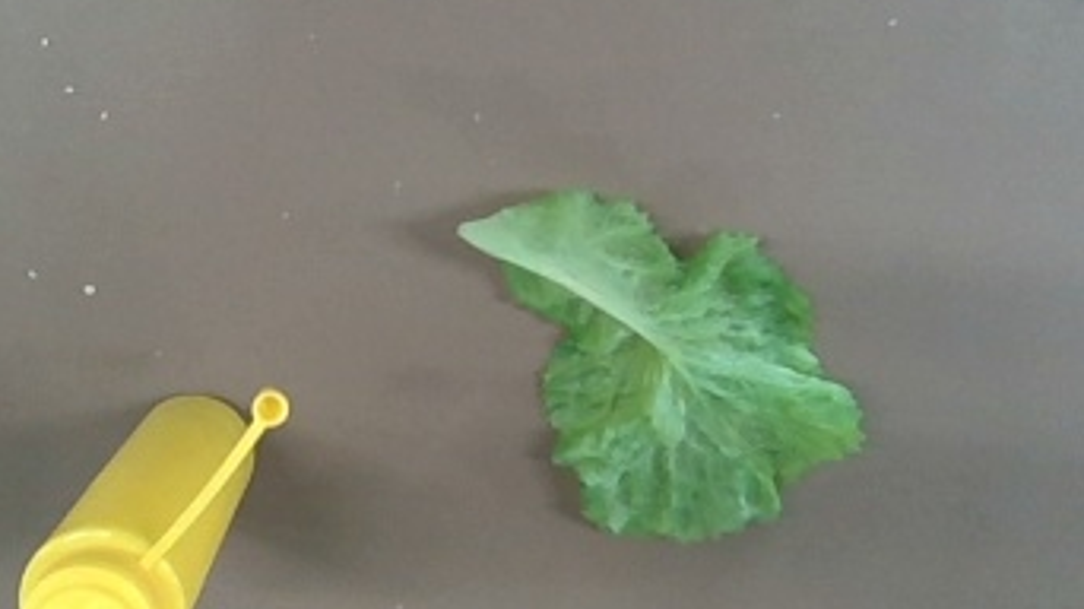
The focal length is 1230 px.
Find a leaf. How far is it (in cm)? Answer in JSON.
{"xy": [692, 398], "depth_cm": 46.1}
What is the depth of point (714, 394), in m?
0.462
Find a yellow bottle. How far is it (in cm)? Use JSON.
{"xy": [115, 585], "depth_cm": 33.6}
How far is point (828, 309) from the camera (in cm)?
47.6
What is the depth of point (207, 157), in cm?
46.8
